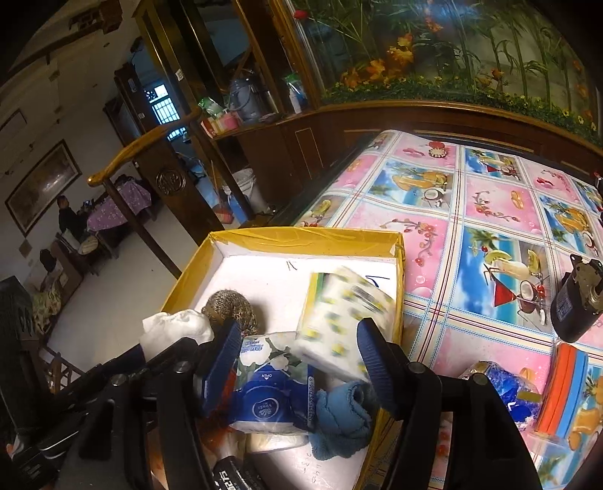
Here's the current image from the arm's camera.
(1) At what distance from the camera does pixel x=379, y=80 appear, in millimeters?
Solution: About 883 millimeters.
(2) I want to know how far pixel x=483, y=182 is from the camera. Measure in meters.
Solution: Depth: 0.282 meters.
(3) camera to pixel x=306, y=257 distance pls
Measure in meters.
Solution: Maybe 0.261 meters.
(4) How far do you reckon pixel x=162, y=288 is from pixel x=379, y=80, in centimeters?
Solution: I get 213.9 centimeters.
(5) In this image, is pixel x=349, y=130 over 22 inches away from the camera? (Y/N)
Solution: Y
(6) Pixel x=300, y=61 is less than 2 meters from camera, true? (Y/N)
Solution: Y
